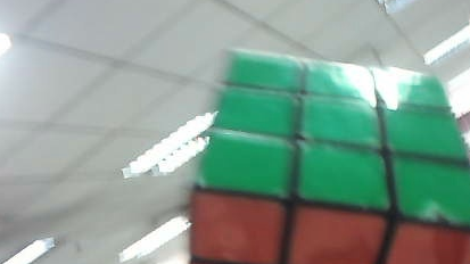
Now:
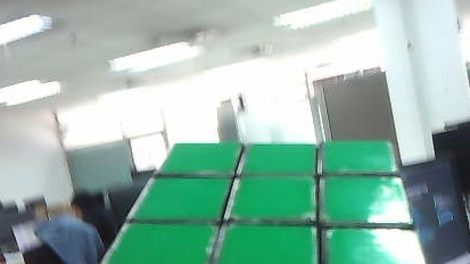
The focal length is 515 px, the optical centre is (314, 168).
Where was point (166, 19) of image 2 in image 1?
[158, 201]
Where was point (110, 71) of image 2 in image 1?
[121, 262]
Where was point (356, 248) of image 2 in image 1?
moved
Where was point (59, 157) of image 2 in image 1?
out of view
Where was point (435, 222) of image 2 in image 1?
out of view
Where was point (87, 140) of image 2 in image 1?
out of view
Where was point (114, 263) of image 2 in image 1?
on the gripper
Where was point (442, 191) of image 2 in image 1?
out of view
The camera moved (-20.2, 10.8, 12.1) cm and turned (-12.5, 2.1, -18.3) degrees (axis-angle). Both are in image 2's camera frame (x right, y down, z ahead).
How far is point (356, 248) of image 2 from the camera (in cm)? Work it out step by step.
Match in image 1: it moved, so can't triangulate
Depth ≈ 9.3 cm
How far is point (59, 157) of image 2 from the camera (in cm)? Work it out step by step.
Match in image 1: out of view, so can't triangulate
Depth ≈ 594.9 cm
